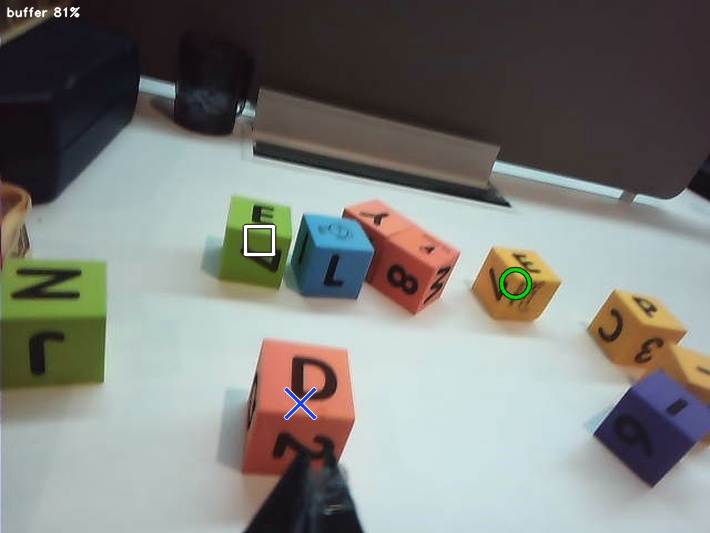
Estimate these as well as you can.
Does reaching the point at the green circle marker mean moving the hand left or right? right
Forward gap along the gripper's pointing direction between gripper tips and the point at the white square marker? approximately 0.280 meters
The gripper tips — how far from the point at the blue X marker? approximately 0.165 meters
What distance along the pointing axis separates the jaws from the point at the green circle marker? approximately 0.323 meters
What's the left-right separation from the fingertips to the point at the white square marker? left 0.074 meters
